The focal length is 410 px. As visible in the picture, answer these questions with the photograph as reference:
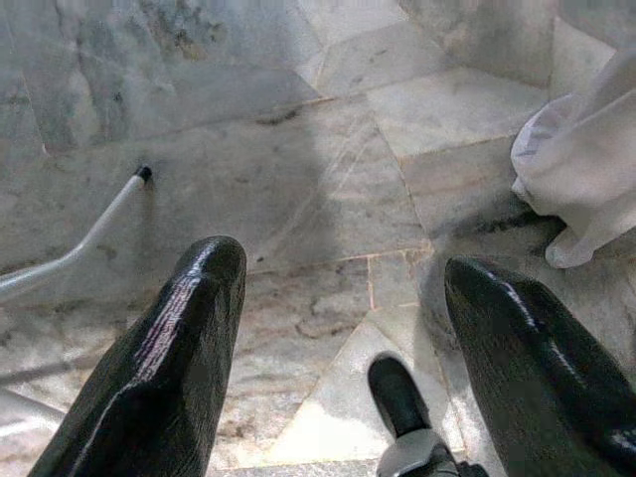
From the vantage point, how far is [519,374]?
0.230 ft

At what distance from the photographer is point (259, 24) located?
820mm

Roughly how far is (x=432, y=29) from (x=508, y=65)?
157mm

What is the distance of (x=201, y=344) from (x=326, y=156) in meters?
0.692

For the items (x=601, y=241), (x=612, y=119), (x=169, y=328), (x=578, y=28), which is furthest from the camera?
(x=578, y=28)

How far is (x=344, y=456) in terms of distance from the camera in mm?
622

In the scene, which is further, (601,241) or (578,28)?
(578,28)

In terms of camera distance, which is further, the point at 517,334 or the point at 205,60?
the point at 205,60

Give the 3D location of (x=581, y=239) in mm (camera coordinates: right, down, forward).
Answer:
(376, 1, 570)

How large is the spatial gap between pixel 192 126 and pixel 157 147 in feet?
0.265

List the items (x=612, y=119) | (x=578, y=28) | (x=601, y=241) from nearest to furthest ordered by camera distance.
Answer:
(x=612, y=119) → (x=601, y=241) → (x=578, y=28)

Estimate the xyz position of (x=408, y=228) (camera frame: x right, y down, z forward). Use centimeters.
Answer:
(15.2, -1.8, 68.2)

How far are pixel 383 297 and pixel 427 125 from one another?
32.0 cm

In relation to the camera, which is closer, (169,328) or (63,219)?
(169,328)

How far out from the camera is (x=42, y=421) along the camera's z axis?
545 mm

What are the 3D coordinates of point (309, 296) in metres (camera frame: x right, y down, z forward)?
(-0.017, 0.098, 0.682)

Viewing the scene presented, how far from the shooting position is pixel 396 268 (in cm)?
67.0

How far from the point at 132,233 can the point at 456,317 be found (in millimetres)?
768

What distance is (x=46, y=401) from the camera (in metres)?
0.722

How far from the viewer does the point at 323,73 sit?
775 mm

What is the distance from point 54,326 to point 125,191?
28.7cm

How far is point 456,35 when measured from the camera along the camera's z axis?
0.751 meters

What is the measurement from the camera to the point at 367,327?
2.152 ft
